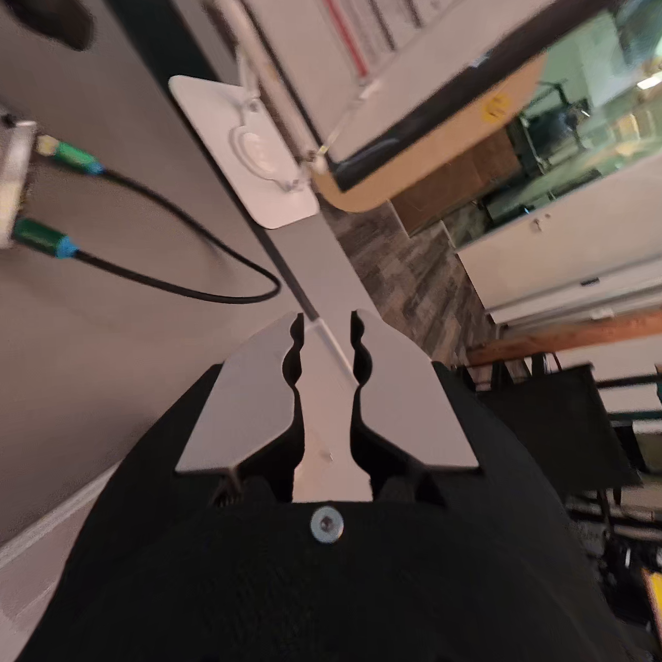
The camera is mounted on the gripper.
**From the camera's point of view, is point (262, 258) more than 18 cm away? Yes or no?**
yes

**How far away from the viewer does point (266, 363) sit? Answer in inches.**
3.7 in

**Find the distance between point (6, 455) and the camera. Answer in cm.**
18.8 cm

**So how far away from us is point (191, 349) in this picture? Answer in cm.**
29.1 cm

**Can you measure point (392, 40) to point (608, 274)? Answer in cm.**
404.4 cm

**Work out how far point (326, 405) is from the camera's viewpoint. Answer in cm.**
40.4 cm

